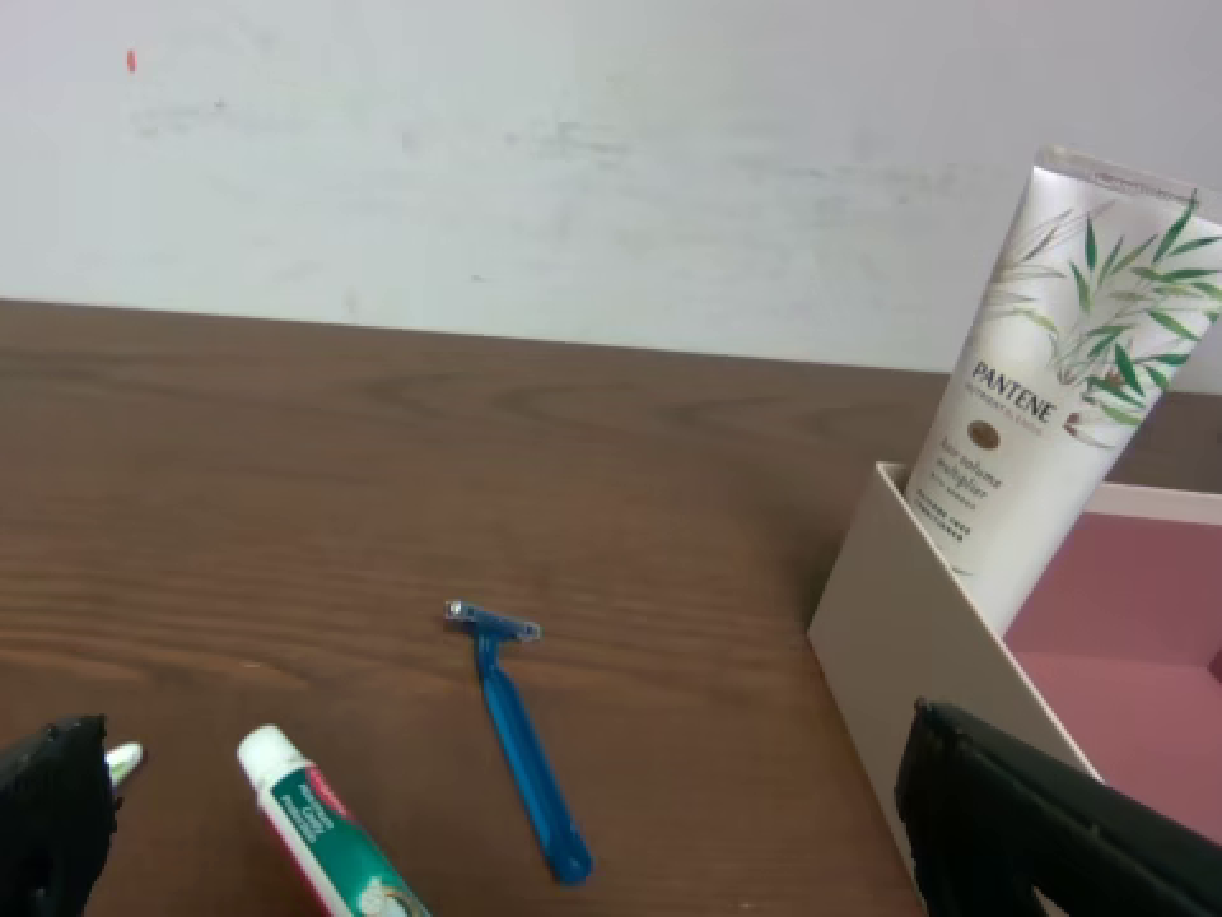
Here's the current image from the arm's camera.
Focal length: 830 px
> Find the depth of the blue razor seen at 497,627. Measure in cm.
35.1 centimetres
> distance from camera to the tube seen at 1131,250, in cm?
23.2 centimetres
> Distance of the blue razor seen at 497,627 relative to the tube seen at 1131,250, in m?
0.251 metres
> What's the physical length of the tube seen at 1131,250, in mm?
124 millimetres
